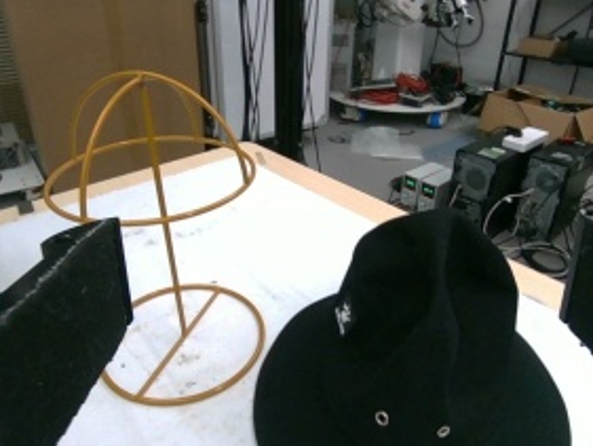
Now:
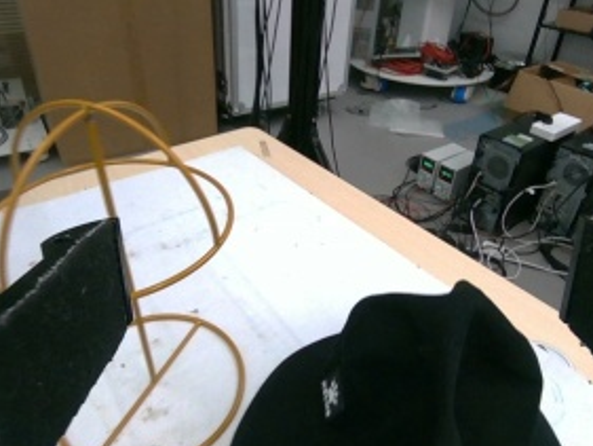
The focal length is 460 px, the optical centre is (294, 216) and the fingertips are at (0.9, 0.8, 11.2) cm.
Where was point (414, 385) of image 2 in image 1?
[412, 281]
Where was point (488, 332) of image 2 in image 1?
[468, 241]
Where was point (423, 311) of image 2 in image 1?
[415, 223]
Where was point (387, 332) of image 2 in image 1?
[387, 249]
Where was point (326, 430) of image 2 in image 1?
[342, 348]
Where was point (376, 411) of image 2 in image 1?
[383, 312]
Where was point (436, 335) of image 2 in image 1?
[426, 236]
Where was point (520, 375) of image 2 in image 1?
[498, 283]
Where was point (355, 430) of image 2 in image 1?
[365, 335]
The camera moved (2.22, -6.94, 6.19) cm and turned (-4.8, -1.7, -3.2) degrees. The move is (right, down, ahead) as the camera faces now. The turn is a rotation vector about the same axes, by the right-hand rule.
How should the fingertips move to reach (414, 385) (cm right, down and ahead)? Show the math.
Same point in image 1: (412, 281)
Lens distortion: small
With the camera's turn undone = (412, 281) rotated by (4.8, 1.7, 3.2) degrees = (423, 249)
Parallax in y = 249 - 385 = -136 px
Pixels from centre = 249 - 216 = 33 px
Depth = (focal length * move down - pixels from centre * move ahead) / parallax = (460 * (-6.94) - 33 * 6.19) / (-136) = (-3192.4 - 204.27) / (-136) = -3396.67 / (-136) = 25.0 cm
Right of the camera = (x - centre x) * depth / focal length = (414 - 294) * 25.0 / 460 = 6.5 cm
Down from the camera = (y - centre y) * depth / focal length = (385 - 216) * 25.0 / 460 = 9.2 cm
From the fingertips = (right, down, depth) - fingertips = (6.5, 9.2, 25.0) - (0.9, 0.8, 11.2) = (5.6, 8.4, 13.8) cm
Between the fingers? no
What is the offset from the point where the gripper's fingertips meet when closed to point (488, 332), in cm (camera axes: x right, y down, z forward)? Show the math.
Same point in image 1: (468, 241)
Lens distortion: small
With the camera's turn undone = (468, 241) rotated by (4.8, 1.7, 3.2) degrees = (483, 213)
Parallax in y = 213 - 332 = -119 px
Pixels from centre = 213 - 216 = -3 px
Depth = (focal length * move down - pixels from centre * move ahead) / parallax = (460 * (-6.94) - (-3) * 6.19) / (-119) = (-3192.4 - (-18.57)) / (-119) = -3173.83 / (-119) = 26.7 cm
Right of the camera = (x - centre x) * depth / focal length = (488 - 294) * 26.7 / 460 = 11.3 cm
Down from the camera = (y - centre y) * depth / focal length = (332 - 216) * 26.7 / 460 = 6.7 cm
From the fingertips = (right, down, depth) - fingertips = (11.3, 6.7, 26.7) - (0.9, 0.8, 11.2) = (10.4, 5.9, 15.5) cm
Between the fingers? no
